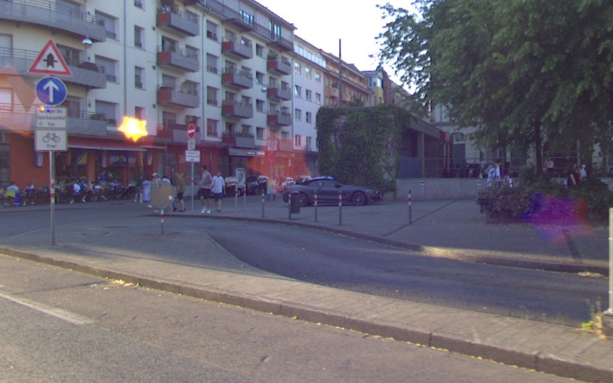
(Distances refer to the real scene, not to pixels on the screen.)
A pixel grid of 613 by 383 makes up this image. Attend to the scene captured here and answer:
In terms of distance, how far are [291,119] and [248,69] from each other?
12.1 metres

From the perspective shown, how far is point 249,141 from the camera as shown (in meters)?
55.7

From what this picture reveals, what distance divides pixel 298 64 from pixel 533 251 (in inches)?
2518

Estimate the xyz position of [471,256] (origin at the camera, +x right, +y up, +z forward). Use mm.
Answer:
(2918, -1106, 10343)

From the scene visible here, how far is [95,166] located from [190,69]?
11383 mm

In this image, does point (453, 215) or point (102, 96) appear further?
point (102, 96)

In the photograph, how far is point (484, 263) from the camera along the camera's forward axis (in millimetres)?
10094

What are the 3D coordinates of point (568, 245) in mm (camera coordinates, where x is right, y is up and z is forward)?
(5095, -1014, 11275)

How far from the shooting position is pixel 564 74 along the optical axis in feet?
47.0

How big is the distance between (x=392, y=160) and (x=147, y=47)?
22.0m

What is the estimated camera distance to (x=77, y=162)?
1436 inches

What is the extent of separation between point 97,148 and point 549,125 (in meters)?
29.0

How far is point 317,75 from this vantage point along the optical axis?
260 feet

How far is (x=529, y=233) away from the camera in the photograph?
13.3m

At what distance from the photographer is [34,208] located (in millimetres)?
32178

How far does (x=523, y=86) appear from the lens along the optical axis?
15036 millimetres

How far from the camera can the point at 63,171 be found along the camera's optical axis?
1700 inches

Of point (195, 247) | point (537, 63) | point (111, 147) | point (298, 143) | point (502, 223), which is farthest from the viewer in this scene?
point (298, 143)

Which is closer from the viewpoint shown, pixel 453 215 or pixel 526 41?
pixel 526 41

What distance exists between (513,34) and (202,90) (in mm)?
38921

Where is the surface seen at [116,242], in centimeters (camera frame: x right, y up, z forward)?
(-417, -108, 1338)

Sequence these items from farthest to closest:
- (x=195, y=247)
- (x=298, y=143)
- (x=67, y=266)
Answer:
(x=298, y=143) → (x=195, y=247) → (x=67, y=266)

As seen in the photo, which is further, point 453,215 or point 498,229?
point 453,215
